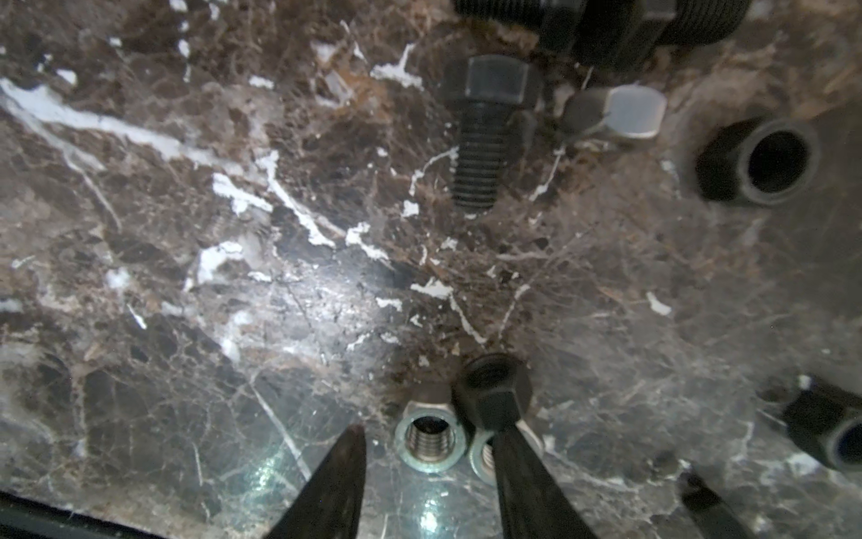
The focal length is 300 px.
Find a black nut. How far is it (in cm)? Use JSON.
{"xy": [492, 391], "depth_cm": 8.7}
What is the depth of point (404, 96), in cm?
8.9
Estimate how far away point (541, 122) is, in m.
0.089
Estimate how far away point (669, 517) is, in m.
0.116
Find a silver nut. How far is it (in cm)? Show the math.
Location: (429, 429)
Edge pixels: (394, 441), (457, 418)
Size in the image = √((457 - 394)² + (441 - 418)²) = 67 px
Physical size ≈ 2.3 cm
Depth = focal length × physical size / size in the image = 300 × 2.3 / 67 = 10.3 cm
